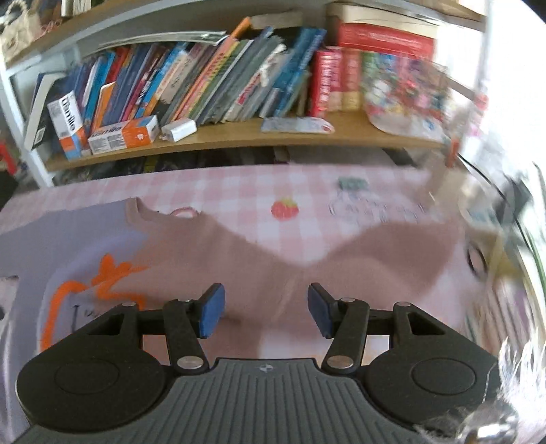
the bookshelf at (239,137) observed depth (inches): 16.4
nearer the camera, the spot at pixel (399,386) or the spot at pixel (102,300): spot at pixel (399,386)
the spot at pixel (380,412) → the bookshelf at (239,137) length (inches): 16.9
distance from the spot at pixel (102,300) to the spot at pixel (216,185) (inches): 9.3
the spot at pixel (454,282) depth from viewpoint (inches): 9.5
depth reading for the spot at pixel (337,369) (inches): 2.1
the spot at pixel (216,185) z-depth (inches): 15.2
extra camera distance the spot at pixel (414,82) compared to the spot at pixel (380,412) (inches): 11.4
